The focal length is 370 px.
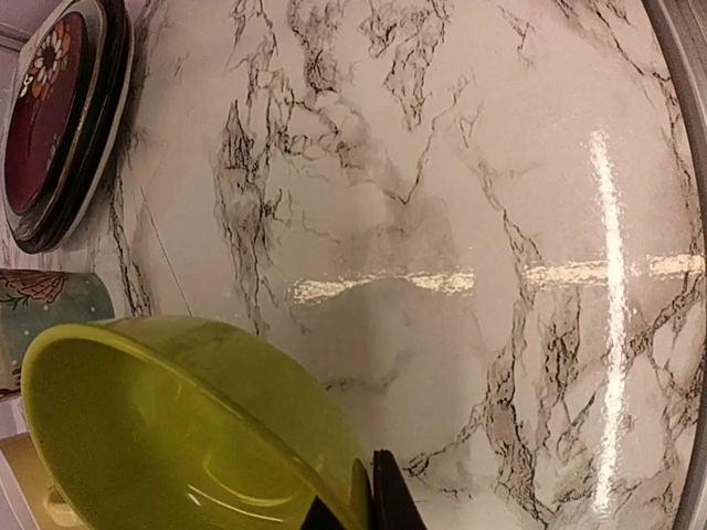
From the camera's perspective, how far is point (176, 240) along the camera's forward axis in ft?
0.639

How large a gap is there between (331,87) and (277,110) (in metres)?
0.030

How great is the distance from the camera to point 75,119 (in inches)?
6.50

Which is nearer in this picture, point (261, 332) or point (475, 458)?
point (475, 458)

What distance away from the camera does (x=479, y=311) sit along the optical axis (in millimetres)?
139

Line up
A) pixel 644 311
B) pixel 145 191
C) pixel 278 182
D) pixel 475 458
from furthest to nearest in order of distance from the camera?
pixel 145 191 → pixel 278 182 → pixel 475 458 → pixel 644 311

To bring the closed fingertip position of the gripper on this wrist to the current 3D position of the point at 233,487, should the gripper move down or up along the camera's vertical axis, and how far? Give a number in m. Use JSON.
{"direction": "down", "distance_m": 0.029}

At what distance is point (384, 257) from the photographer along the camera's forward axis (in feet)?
0.500

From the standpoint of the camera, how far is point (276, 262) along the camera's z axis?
0.559 feet

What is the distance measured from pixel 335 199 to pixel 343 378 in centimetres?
7.8

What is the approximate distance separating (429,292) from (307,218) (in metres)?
0.063

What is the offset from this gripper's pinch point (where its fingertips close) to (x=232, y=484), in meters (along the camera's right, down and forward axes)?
(-0.049, 0.027, 0.027)

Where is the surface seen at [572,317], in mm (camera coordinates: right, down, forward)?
(81, 17, 127)

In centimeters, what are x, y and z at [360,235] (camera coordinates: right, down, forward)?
(0.0, -1.5, 15.6)

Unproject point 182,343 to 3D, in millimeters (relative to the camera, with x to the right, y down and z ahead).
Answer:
(-36, 15, 69)

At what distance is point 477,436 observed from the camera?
0.460 feet

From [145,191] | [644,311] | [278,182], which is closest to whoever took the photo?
[644,311]

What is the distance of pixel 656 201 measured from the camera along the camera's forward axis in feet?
0.369

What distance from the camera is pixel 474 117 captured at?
0.451 feet

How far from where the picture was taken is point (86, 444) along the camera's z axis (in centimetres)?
9.8

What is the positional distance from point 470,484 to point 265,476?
8.8 centimetres

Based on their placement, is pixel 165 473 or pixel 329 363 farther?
pixel 329 363

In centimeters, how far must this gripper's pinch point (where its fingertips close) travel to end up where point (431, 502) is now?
8.2

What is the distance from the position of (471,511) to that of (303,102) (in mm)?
207

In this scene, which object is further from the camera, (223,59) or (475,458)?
(223,59)

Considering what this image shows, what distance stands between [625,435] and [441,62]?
17.6 centimetres

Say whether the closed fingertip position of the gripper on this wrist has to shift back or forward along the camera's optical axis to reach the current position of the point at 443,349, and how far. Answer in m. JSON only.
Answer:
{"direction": "forward", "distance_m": 0.052}
